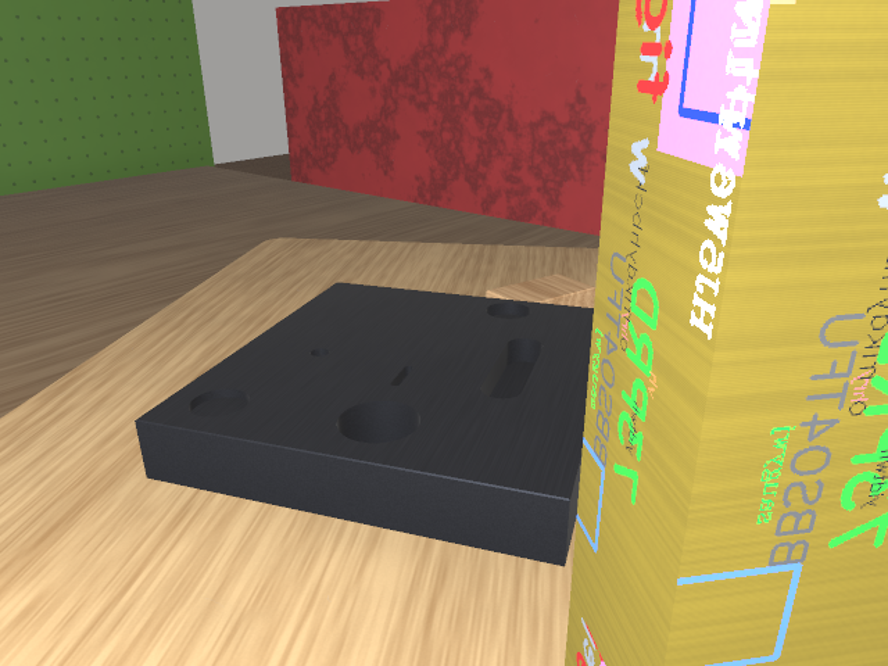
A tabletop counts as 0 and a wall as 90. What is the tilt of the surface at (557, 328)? around 0°
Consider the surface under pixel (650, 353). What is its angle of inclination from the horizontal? around 90°
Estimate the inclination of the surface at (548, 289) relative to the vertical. around 90°
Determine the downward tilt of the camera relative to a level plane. around 23°
